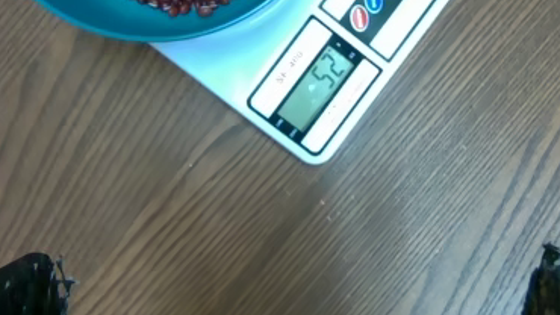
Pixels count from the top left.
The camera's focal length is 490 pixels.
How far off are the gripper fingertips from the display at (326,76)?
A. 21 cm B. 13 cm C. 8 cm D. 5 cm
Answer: A.
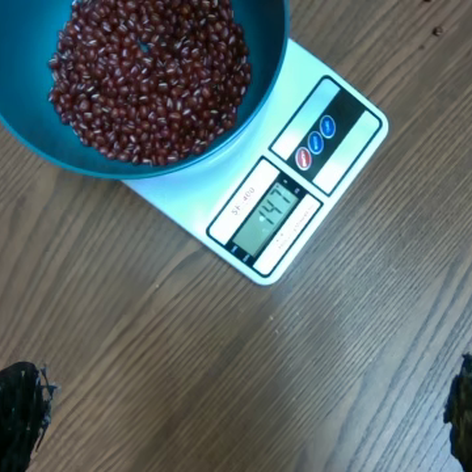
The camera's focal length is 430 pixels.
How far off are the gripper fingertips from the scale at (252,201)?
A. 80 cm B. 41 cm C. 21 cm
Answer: C.
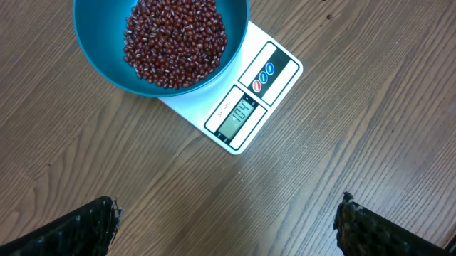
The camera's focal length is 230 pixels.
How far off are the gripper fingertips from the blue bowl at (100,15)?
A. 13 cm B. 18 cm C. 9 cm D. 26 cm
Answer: D.
